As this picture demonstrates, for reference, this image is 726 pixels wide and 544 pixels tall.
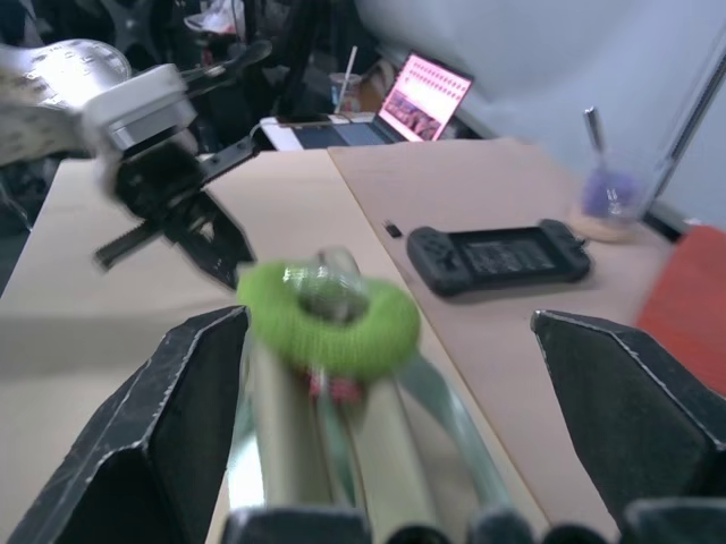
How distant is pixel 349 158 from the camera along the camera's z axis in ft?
2.391

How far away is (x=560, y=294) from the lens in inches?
19.57

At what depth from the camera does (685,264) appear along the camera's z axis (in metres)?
0.496

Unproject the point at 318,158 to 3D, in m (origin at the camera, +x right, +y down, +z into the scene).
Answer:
(-0.067, -0.181, 0.710)

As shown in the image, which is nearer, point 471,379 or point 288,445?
point 288,445

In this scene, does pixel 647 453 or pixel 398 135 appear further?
pixel 398 135

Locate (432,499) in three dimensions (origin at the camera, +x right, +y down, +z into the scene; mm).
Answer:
(26, 82, 162)

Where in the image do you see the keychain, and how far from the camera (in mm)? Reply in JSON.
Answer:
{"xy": [330, 317], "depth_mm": 209}

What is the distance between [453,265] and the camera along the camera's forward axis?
466 mm

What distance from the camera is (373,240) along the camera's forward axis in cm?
54.5

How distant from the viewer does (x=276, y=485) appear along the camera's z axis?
0.495ft

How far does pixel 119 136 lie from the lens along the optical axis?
0.734 ft

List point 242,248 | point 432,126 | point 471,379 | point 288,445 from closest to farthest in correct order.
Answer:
point 288,445
point 242,248
point 471,379
point 432,126

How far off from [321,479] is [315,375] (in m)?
0.041

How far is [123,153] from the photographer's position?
0.234 meters

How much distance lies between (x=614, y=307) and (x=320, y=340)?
0.418 m

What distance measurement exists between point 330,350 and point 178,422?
0.124 meters

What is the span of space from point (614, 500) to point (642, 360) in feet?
0.084
